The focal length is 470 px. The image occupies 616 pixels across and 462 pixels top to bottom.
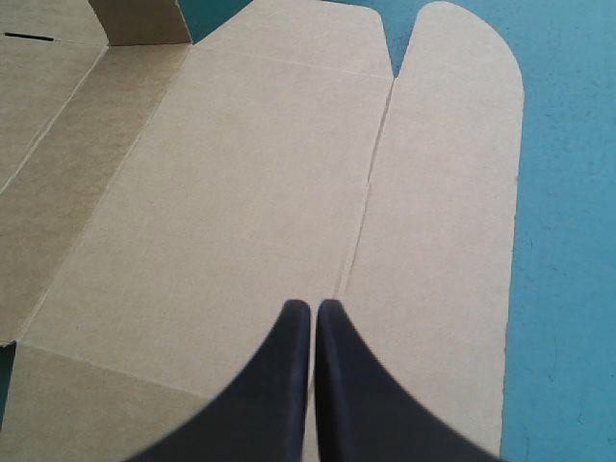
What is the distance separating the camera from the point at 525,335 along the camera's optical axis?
27.7 centimetres

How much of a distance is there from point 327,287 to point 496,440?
0.402ft

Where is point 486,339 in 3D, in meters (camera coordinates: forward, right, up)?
(0.278, 0.104, -0.076)

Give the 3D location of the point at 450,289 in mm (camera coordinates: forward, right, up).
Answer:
(296, 89, -50)

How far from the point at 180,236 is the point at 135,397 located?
105 millimetres

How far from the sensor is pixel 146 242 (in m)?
0.33

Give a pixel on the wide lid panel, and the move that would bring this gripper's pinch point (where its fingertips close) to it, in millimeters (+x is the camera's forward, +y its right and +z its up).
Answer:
(242, 192), offset (224, -48, 44)

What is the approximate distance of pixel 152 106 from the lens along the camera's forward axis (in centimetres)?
40.2

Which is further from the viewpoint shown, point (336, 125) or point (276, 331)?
point (336, 125)

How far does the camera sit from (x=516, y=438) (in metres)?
0.25

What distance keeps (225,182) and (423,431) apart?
300 millimetres

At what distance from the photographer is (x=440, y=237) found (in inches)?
12.42

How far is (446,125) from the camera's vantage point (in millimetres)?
368

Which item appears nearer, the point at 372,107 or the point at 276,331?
the point at 276,331

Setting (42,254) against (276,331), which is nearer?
(276,331)

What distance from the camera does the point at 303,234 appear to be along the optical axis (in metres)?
0.32

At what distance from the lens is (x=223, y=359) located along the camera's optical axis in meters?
0.28

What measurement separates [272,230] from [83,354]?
0.14 m
